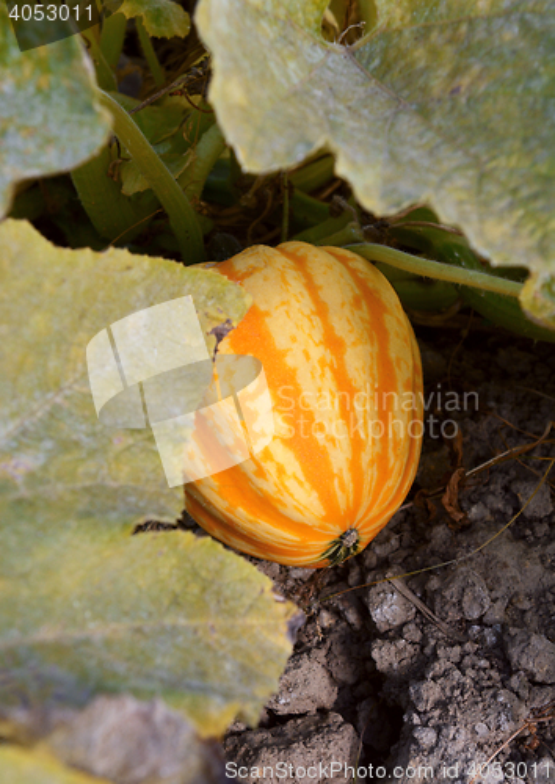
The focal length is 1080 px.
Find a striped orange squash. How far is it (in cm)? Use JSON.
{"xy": [320, 408], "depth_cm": 43.0}
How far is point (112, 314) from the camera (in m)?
0.380
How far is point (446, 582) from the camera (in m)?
0.473
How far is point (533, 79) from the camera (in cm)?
37.9
